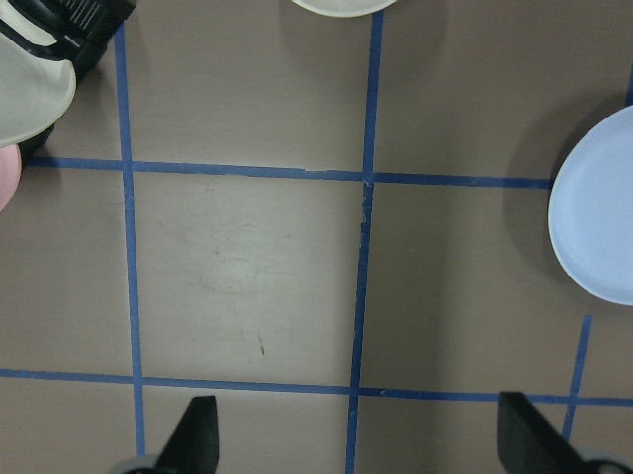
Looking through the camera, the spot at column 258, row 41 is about 43.0 centimeters away.
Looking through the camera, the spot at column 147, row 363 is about 50.8 centimeters away.
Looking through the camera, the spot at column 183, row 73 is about 43.7 centimeters away.
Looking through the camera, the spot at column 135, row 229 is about 47.3 centimeters away.
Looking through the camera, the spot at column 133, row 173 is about 46.0 centimeters away.
